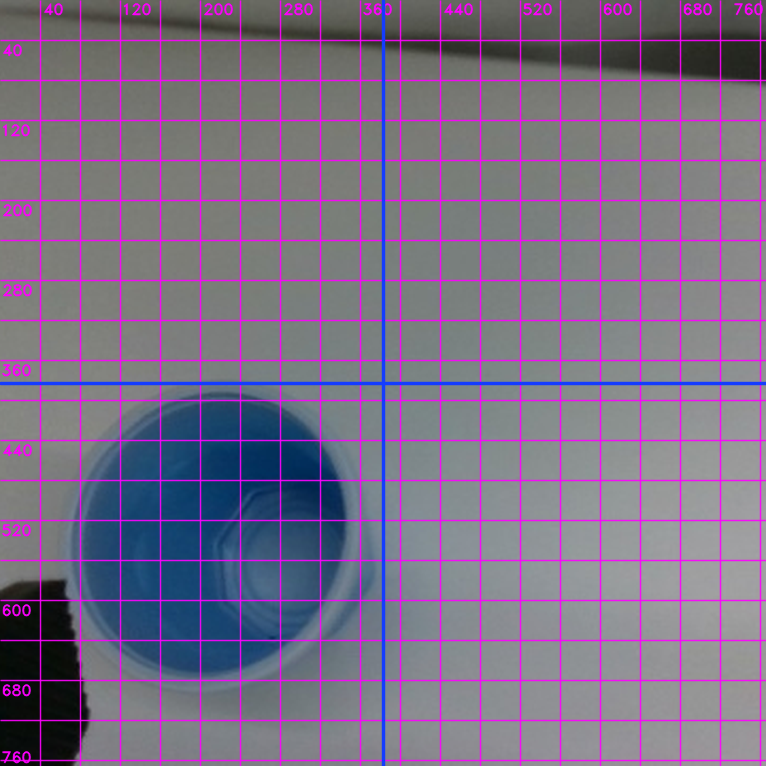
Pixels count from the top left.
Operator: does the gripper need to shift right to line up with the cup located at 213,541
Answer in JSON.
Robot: {"result": false}
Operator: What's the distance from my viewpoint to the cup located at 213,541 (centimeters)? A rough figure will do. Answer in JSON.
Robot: {"result_cm": 30}
